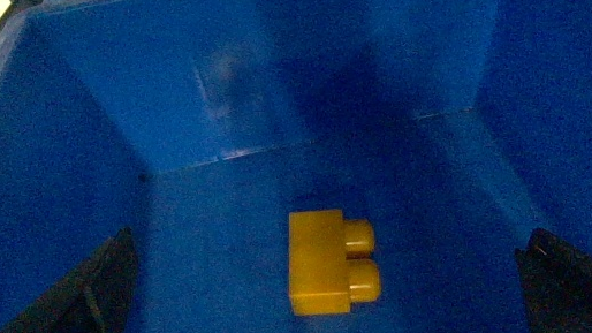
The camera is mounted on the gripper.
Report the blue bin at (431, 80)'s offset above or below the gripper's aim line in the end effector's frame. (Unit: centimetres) 7.8 cm down.
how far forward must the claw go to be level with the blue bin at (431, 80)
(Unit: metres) Approximately 0.286 m.
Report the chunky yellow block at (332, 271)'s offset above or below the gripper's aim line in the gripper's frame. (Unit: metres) 0.153 m down.
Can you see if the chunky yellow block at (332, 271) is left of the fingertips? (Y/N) N.
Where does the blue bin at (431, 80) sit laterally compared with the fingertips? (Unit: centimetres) 11.8 cm right.
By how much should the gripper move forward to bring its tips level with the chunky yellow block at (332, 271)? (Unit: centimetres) Approximately 14.4 cm.
